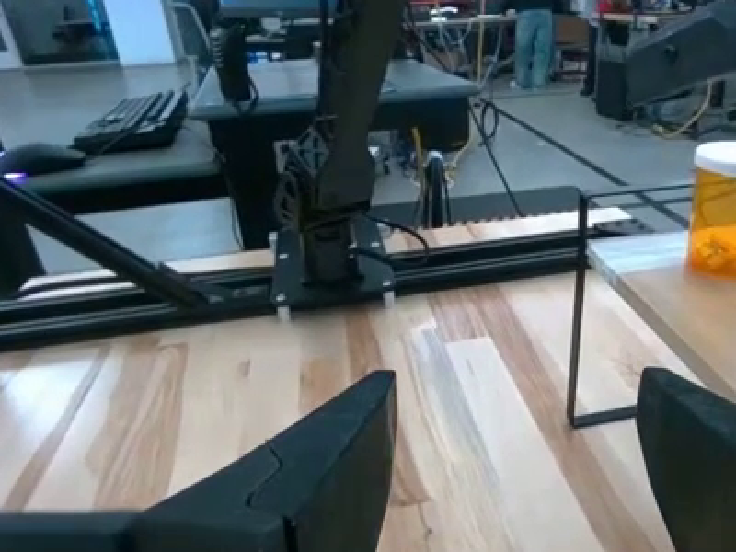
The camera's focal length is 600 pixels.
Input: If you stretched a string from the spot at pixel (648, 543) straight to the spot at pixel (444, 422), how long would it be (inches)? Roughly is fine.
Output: 7
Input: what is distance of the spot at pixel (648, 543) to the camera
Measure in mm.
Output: 324
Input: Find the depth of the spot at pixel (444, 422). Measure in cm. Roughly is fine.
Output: 45
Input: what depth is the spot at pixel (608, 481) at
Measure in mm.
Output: 372
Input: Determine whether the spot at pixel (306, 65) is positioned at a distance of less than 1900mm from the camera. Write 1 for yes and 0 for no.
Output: 1
